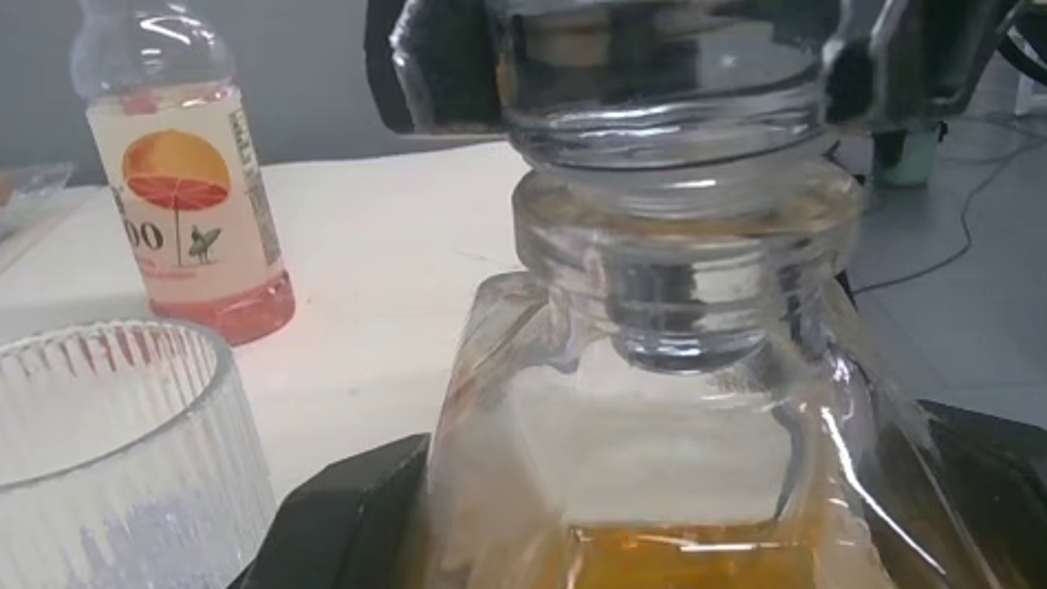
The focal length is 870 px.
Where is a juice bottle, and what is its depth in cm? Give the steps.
Pixel: (155, 71)
Opposite edges: (89, 114), (233, 65)
Apparent span = √((233 − 89)² + (114 − 65)²) = 152 px
True span ≈ 6.0 cm
Distance from the camera = focal length × true span / apparent span = 870 × 6.0 / 152 = 34.3 cm
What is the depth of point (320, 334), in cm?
39.1
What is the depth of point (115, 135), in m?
0.348
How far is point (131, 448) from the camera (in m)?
0.150
